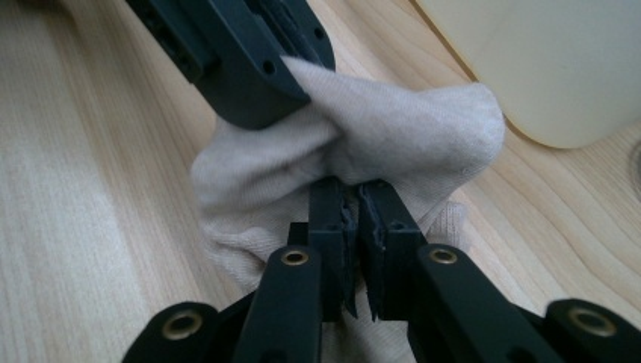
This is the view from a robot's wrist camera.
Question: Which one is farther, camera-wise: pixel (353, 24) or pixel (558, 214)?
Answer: pixel (353, 24)

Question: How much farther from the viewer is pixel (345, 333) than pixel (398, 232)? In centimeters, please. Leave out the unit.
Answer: 2.1

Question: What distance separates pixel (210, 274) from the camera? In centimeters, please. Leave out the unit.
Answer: 10.0

